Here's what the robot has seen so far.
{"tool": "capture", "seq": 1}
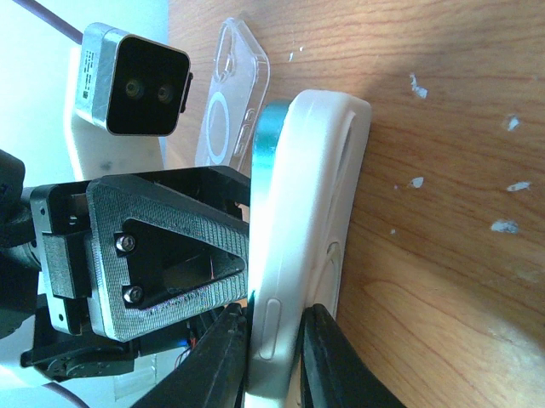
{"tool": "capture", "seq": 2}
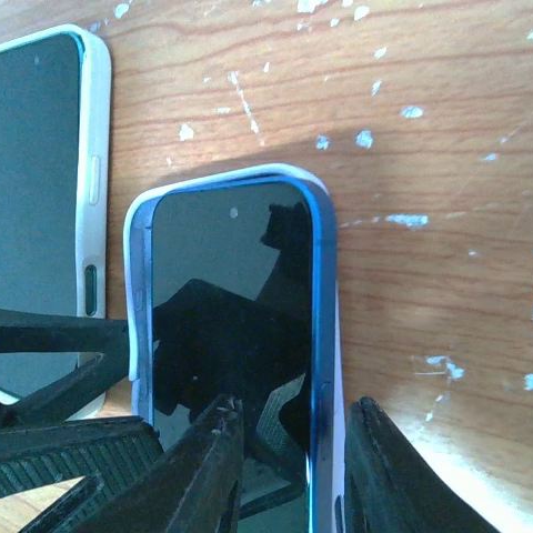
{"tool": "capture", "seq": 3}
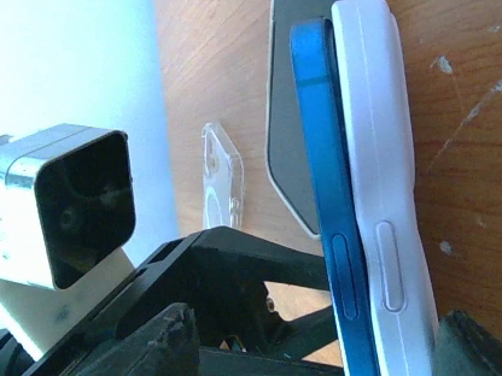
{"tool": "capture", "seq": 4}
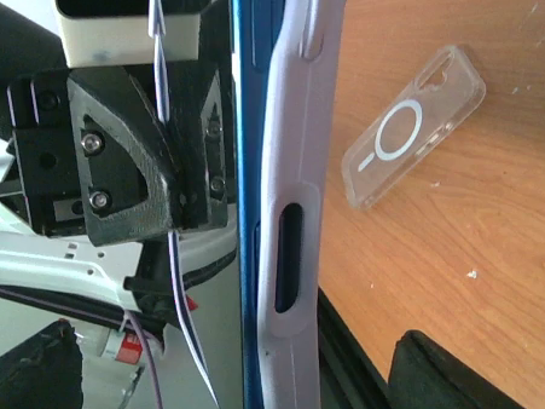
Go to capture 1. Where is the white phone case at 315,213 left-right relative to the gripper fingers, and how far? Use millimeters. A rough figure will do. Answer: right by 9
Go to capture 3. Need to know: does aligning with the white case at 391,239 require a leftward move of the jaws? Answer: No
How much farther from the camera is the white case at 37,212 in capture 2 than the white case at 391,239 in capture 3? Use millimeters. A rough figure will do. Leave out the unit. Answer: 81
